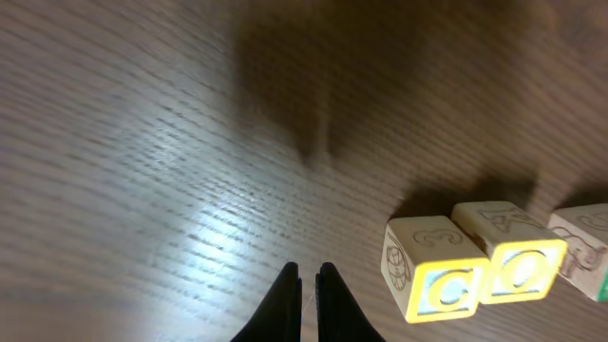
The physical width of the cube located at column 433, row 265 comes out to 42 millimetres.
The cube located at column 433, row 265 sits 111 millimetres from the camera.
